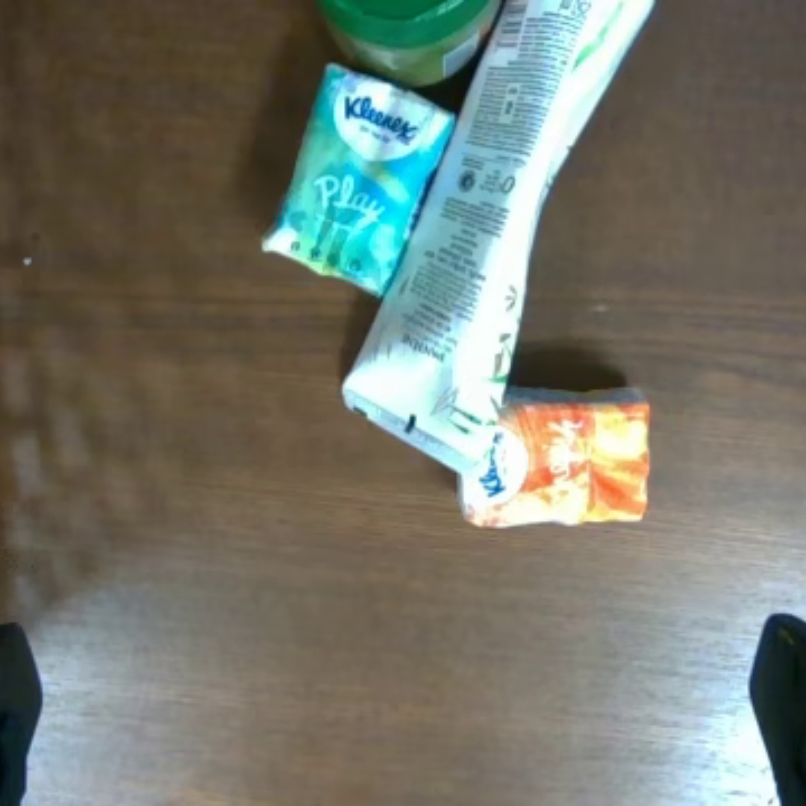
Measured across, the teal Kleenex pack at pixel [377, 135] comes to 0.048 meters.
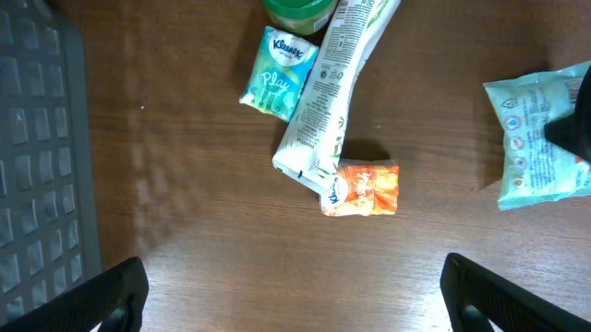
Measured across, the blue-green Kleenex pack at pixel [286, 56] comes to 0.048 meters.
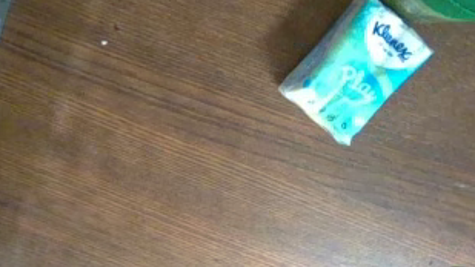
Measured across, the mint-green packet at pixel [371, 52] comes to 0.048 meters.
